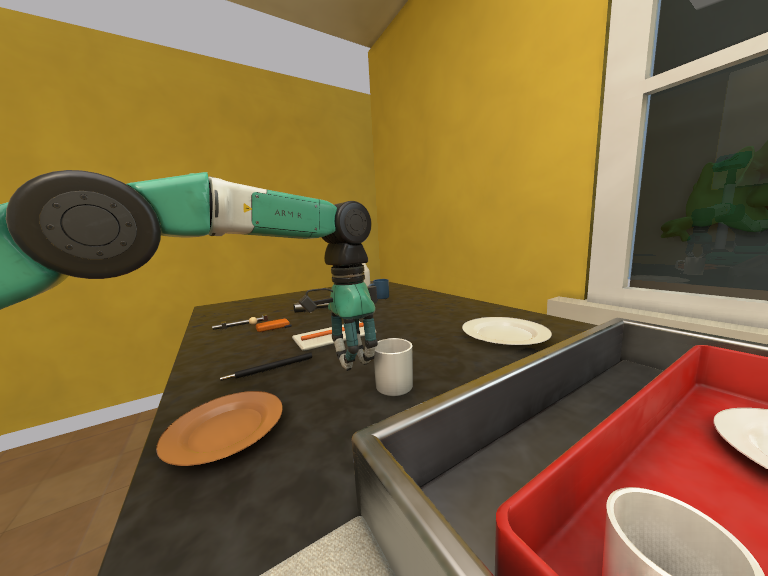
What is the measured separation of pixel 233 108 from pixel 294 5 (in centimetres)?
94.7

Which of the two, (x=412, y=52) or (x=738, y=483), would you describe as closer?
(x=738, y=483)

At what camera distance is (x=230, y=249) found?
2.47 meters

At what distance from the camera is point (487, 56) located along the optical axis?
1.38 metres

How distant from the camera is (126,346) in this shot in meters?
2.19

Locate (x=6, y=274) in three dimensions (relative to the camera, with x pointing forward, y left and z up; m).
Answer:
(0.231, 0.315, 0.011)

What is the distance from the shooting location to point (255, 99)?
2420 mm

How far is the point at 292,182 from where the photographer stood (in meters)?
2.67

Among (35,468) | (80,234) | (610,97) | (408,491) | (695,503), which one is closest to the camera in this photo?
(408,491)

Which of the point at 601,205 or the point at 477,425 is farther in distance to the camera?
the point at 601,205

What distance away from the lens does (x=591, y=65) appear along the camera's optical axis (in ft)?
3.37

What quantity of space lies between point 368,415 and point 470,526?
0.781 feet

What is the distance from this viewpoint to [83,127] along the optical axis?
6.299 ft

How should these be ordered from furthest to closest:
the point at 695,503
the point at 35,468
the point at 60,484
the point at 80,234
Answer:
the point at 35,468
the point at 60,484
the point at 695,503
the point at 80,234

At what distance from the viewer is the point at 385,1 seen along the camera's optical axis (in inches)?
70.53

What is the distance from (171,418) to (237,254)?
2273mm

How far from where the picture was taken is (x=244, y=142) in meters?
2.42

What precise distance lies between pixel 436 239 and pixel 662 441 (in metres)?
1.61

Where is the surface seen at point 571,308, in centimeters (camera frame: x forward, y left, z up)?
(111.9, -75.9, -8.3)

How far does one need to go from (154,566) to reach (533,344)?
2.603 feet

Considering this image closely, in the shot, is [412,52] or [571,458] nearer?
[571,458]

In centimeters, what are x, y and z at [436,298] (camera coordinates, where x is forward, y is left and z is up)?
(132.9, -25.2, -5.0)

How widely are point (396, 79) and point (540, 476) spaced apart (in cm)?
243.4
